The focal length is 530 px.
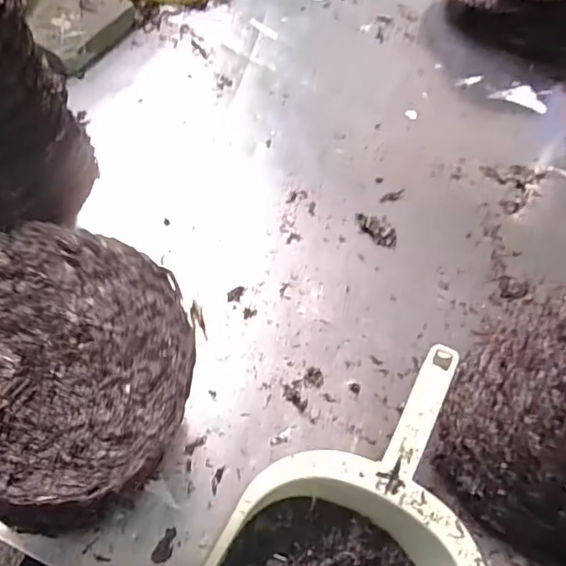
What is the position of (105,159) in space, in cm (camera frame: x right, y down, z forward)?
(-23.6, -16.2, 68.0)

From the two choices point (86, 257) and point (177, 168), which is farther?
point (177, 168)

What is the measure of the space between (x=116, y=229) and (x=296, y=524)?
386 mm

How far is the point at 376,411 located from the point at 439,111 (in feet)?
1.489

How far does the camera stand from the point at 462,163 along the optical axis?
29.91 inches

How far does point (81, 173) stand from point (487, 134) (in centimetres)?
54.9

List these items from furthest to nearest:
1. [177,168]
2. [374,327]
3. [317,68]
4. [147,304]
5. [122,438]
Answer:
[317,68], [177,168], [374,327], [147,304], [122,438]

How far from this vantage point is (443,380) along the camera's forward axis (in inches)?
19.13

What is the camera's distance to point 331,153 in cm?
74.6

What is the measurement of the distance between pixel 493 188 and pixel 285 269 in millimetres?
300

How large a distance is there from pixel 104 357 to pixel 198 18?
2.181ft

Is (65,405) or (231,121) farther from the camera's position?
(231,121)

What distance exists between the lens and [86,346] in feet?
1.133

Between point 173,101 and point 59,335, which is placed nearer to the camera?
point 59,335

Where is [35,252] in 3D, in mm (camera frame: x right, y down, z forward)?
(-183, -22, 366)

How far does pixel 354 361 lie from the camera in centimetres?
59.6

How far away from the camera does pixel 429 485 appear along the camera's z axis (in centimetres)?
53.3

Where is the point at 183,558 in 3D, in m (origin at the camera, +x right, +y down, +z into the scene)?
(-0.093, 0.255, 0.457)

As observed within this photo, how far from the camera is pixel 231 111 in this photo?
2.467 feet

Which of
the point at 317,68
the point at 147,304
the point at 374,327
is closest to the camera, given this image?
the point at 147,304

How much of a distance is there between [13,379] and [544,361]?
394 millimetres

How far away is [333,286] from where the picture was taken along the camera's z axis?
2.087 ft

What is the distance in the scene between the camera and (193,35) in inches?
31.87
